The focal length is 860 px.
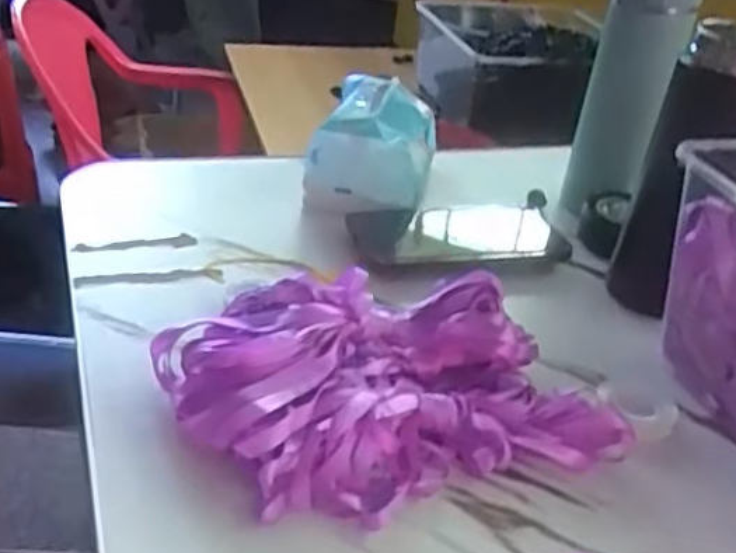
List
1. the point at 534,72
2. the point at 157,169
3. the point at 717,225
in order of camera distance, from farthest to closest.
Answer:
the point at 534,72 > the point at 157,169 > the point at 717,225

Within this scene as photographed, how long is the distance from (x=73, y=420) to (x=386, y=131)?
51.8 cm

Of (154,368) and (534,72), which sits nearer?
(154,368)

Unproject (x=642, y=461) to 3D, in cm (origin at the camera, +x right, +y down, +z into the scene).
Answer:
(15.9, 10.7, 50.7)

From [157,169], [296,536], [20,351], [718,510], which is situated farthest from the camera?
[20,351]

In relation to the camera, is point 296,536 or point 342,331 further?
point 342,331

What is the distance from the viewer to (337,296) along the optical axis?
529mm

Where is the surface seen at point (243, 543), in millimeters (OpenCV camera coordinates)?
(-62, 133, 425)

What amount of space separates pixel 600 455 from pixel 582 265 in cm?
23.2

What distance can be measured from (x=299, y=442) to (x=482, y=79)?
0.929 m

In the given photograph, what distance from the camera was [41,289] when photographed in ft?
3.308

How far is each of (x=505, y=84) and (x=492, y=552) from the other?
0.950 metres

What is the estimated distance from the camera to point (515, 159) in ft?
2.816

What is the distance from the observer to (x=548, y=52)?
1289 millimetres

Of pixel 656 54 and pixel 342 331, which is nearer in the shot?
pixel 342 331

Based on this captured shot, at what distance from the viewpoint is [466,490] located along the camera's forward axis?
46.9 cm

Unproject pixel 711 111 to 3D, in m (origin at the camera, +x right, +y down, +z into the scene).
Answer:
(0.227, -0.109, 0.584)

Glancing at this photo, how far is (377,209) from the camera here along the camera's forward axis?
0.704 m

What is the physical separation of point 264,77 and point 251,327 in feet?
3.971

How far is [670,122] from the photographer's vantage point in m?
0.604

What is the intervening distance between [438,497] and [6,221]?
0.755m

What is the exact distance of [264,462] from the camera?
0.432 metres

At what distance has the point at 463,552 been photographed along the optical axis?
17.07 inches
